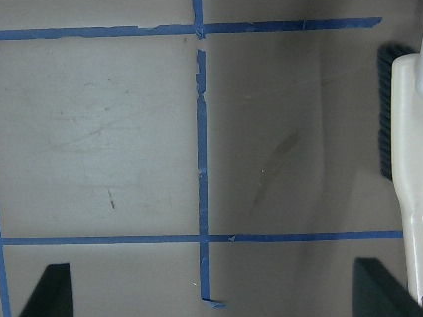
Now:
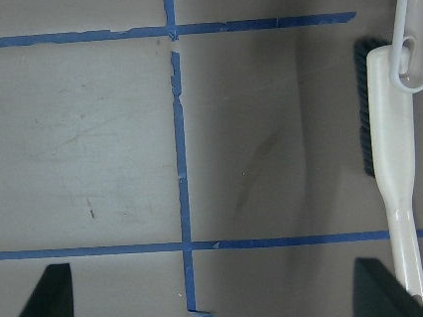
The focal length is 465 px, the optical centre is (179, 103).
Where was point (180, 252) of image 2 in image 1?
[196, 244]
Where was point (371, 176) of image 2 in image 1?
[388, 178]
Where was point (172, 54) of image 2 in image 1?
[198, 52]
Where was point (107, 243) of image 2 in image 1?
[126, 233]
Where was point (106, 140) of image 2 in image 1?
[129, 134]
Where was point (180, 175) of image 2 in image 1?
[200, 170]
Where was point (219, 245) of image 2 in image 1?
[235, 239]
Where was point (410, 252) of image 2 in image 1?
out of view
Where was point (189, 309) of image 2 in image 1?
[202, 298]
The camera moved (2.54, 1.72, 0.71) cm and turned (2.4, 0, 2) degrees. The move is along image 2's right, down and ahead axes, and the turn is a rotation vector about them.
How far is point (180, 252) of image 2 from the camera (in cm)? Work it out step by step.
Same point in image 1: (196, 244)
Lens distortion: small
Corrected for the turn = (196, 244) rotated by (-2.4, 0, -2) degrees = (202, 265)
Shift in x = 202 − 180 = 22 px
Pixels from centre = 202 − 179 = 23 px
Depth = (focal length × move right − pixels from centre × move ahead) / shift = (465 × 2.54 − 23 × 0.71) / 22 = (1181.1 − 16.33) / 22 = 1164.77 / 22 = 52.9 cm
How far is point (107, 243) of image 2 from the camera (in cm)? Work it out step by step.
Same point in image 1: (126, 233)
Lens distortion: small
Corrected for the turn = (126, 233) rotated by (-2.4, 0, -2) degrees = (130, 256)
Shift in x = 130 − 107 = 23 px
Pixels from centre = 130 − 179 = -49 px
Depth = (focal length × move right − pixels from centre × move ahead) / shift = (465 × 2.54 − (-49) × 0.71) / 23 = (1181.1 − (-34.79)) / 23 = 1215.89 / 23 = 52.9 cm
